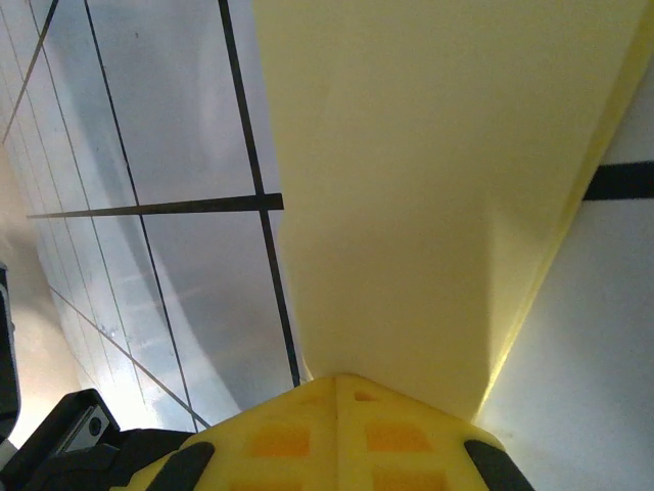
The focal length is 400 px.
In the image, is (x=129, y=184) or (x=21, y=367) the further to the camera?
(x=21, y=367)

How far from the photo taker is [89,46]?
0.169 meters

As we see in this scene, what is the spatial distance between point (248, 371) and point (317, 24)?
0.344 feet

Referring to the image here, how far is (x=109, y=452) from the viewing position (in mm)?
109

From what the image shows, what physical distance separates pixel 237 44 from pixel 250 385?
0.102m

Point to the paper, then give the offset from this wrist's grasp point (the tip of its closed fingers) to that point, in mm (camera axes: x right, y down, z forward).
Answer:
[429,174], offset (14, -46, -32)

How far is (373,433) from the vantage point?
0.068m

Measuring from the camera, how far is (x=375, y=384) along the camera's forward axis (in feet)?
0.277

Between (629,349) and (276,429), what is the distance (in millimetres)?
54

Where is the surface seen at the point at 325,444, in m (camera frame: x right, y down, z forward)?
(0.000, 0.030, 0.063)

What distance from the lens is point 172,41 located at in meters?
0.113

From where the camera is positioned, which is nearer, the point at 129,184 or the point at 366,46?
the point at 366,46

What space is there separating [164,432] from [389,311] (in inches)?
3.34

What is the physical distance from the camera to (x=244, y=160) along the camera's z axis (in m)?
0.101

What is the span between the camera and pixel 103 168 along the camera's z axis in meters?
0.200

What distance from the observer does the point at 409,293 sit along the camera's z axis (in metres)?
0.071

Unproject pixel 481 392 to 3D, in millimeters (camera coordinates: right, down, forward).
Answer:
(25, 23, 65)

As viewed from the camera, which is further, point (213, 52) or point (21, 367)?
point (21, 367)
